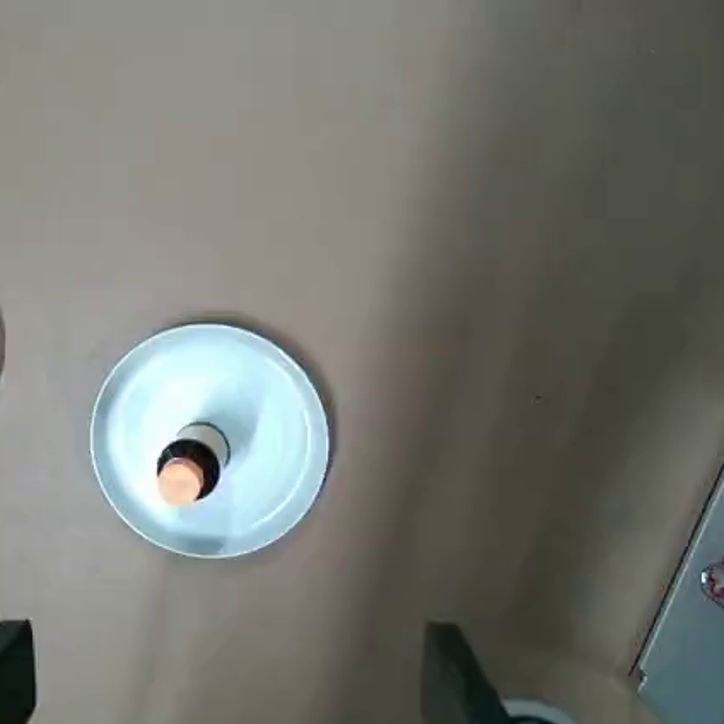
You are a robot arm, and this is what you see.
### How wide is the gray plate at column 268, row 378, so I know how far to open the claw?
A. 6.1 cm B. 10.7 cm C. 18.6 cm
C. 18.6 cm

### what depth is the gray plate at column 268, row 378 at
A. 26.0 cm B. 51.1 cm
B. 51.1 cm

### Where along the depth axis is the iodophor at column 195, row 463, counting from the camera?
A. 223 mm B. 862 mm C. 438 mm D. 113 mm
C. 438 mm

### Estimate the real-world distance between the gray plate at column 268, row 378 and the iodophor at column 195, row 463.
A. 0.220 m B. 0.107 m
B. 0.107 m

